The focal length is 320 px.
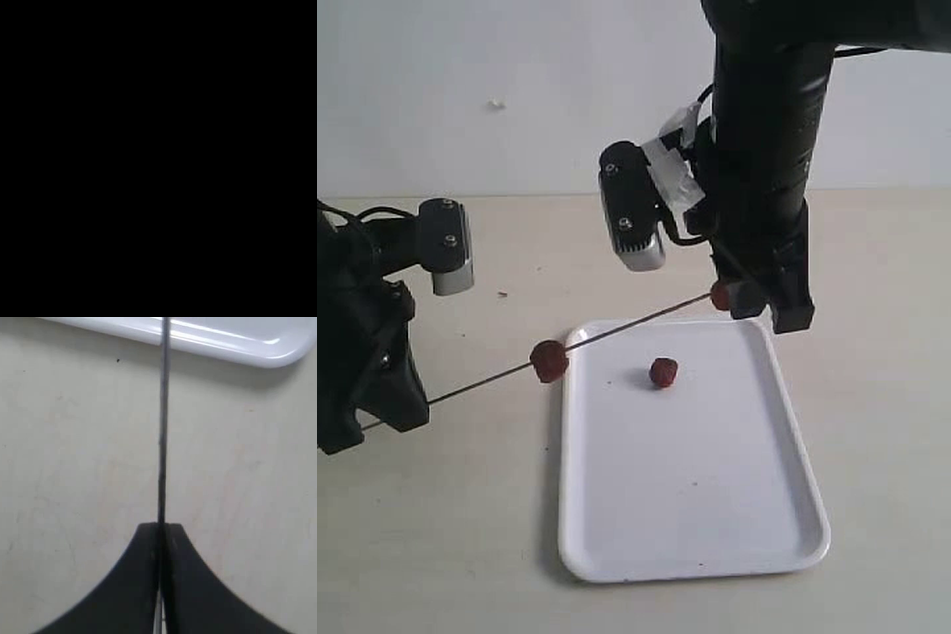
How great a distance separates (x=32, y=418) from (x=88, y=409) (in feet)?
0.114

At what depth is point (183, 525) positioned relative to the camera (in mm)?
221

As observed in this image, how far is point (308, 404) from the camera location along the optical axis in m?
0.212

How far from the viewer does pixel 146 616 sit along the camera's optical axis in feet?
0.213

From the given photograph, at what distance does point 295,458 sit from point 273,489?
0.084 feet

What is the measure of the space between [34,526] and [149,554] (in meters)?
0.146

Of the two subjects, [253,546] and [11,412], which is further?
[253,546]

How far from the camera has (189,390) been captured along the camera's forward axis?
206 mm

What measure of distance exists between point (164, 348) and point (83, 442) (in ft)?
0.255

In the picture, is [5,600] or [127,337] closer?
[127,337]

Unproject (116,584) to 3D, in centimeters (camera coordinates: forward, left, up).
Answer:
(7.7, 1.0, -2.5)

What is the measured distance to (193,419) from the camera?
0.688 ft

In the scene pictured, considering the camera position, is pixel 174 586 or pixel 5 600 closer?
pixel 174 586

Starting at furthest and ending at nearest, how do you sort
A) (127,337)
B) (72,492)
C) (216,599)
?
(72,492) → (127,337) → (216,599)

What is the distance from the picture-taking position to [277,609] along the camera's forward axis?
234 mm

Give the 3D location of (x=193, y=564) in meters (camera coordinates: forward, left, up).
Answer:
(0.088, -0.009, -0.024)

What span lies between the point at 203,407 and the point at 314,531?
114mm

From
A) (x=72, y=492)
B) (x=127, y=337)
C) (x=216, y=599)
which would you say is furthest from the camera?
(x=72, y=492)

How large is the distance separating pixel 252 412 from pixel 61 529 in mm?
146

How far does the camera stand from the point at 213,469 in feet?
0.707

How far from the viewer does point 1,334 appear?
0.195m

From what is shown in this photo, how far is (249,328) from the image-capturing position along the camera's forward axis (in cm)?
20.0

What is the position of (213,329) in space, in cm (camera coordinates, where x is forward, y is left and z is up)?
(19.9, -3.4, 9.1)
